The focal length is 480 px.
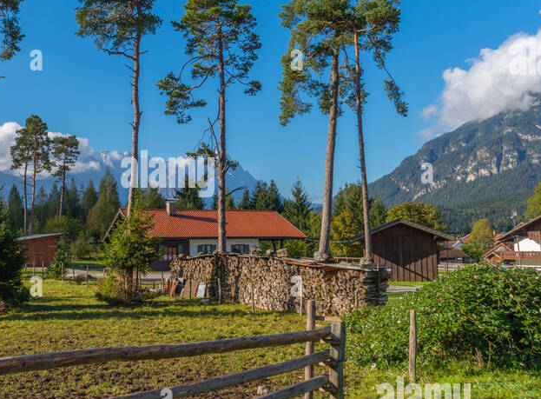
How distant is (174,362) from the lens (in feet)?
32.4

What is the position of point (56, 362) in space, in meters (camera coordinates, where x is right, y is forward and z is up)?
(-1.80, 3.75, -1.38)

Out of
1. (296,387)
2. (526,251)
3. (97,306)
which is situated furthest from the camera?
(526,251)

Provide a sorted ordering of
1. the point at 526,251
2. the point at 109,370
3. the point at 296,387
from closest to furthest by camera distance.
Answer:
the point at 296,387, the point at 109,370, the point at 526,251

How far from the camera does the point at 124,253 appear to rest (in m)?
18.3

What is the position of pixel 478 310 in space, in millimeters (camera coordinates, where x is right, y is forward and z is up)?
(3710, 9924, -2092)

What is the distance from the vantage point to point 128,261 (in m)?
18.3

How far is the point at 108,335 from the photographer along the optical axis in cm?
1187

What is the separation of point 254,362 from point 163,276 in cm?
1783

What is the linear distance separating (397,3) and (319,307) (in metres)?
16.4

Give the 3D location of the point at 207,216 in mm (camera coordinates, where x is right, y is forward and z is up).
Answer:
(-6044, 44531, -1672)

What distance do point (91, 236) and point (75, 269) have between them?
26.5 metres

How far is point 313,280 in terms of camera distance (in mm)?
15803

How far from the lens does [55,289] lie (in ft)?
74.6

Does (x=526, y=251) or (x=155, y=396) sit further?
(x=526, y=251)

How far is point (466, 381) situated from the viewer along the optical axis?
8.56 m

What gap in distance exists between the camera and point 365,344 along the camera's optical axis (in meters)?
10.6

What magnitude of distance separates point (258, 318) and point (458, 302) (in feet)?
24.0

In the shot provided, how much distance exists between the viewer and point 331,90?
24.5 meters

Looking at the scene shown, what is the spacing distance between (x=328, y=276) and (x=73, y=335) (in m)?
7.86

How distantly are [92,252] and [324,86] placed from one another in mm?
33249

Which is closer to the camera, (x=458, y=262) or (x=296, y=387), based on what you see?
(x=296, y=387)

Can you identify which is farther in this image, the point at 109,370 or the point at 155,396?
the point at 109,370
